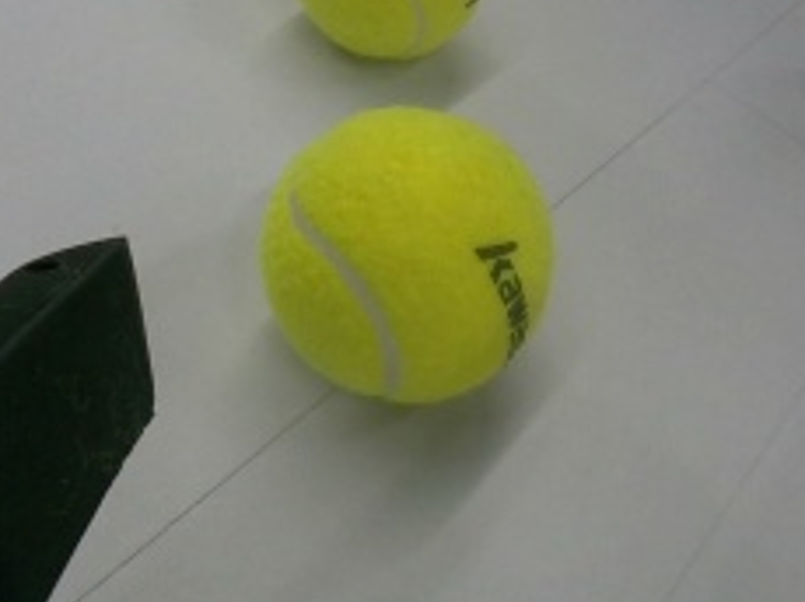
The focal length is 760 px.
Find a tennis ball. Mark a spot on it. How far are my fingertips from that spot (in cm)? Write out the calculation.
Where the fingertips would meet: at (471, 306), depth: about 10.8 cm
Tennis ball: at (407, 218), depth: about 14.4 cm
Forward = object depth - fingertip depth = 14.4 - 10.8 = 3.6 cm
Right of the fingertips: about -1.0 cm
Down from the fingertips: about -1.8 cm
Straight-line distance = sqrt(forward^2 + right^2 + down^2) = sqrt(3.6^2 + (-1.0)^2 + (-1.8)^2) = 4.1 cm
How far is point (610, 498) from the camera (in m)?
0.187
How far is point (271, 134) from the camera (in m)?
0.236
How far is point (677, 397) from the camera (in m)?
0.209
